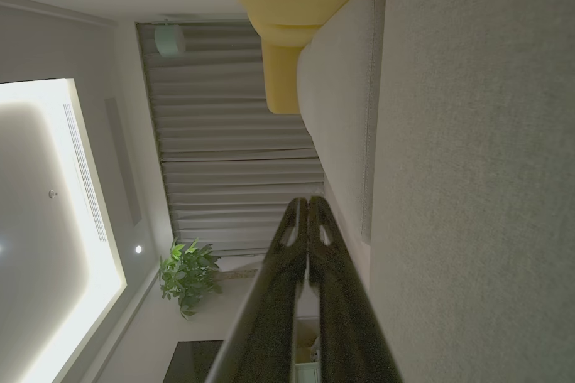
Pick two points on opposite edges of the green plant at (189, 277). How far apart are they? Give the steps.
Actual span ≈ 73.1 cm
Edges: (188, 247), (192, 314)
Span in pixels = √((192 − 188)² + (314 − 247)²) = 67 px
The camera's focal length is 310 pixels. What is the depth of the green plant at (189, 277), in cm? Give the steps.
Distance = focal length × actual span / span in pixels = 310 × 73.1 / 67 = 338.2 cm
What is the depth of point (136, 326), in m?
3.208
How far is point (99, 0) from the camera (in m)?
2.218
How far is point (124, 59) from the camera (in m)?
3.305
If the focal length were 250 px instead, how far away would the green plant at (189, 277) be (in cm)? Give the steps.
Distance = focal length × actual span / span in pixels = 250 × 73.1 / 67 = 272.8 cm
